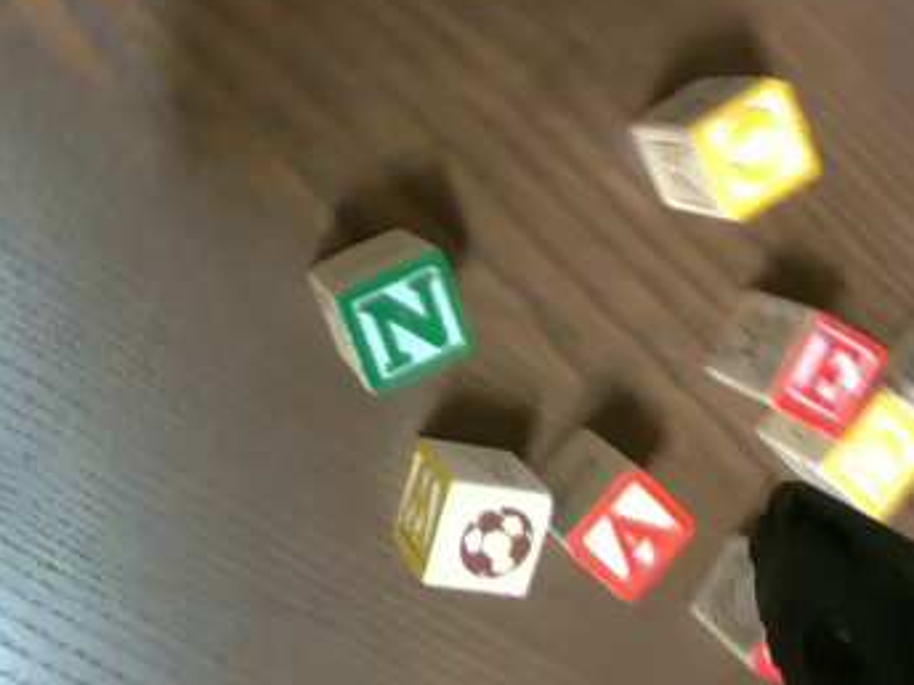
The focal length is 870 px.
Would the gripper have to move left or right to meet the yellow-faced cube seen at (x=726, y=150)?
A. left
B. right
B. right

